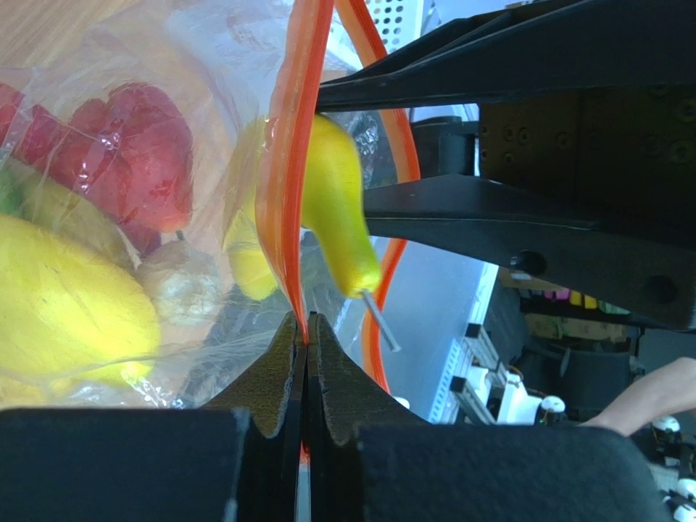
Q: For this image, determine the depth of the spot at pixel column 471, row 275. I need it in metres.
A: 0.918
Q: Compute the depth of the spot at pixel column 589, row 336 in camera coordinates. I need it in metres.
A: 4.103
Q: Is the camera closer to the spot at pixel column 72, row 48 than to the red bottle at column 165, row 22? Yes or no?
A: no red bottle in view
